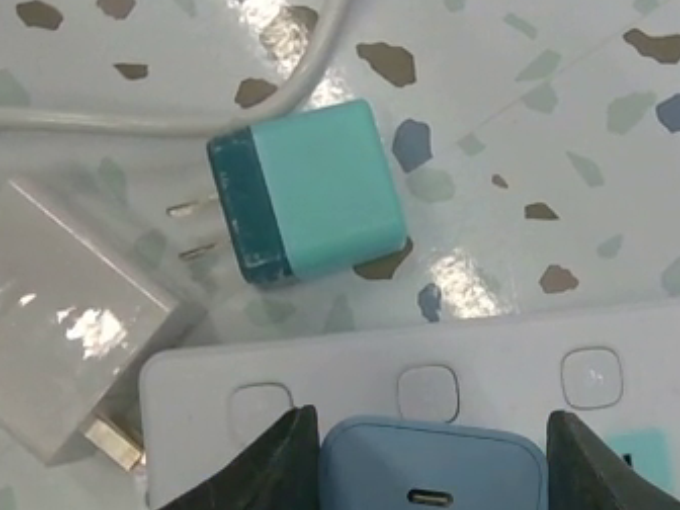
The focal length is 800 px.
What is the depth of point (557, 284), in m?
0.233
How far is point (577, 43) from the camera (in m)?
0.237
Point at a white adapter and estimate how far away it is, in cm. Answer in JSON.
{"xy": [35, 318], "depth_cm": 19.9}
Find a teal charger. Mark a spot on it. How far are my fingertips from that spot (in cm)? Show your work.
Where the fingertips would meet: at (433, 432), depth ~ 14.9 cm
Teal charger: at (310, 201), depth ~ 20.6 cm
Ahead = object depth - fingertip depth = 20.6 - 14.9 = 5.7 cm
Right of the fingertips ~ -3.2 cm
Down from the fingertips ~ -5.3 cm
Distance = sqrt(ahead**2 + right**2 + down**2) = sqrt(5.7**2 + (-3.2)**2 + (-5.3)**2) = 8.4 cm
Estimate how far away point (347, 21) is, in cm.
23.6
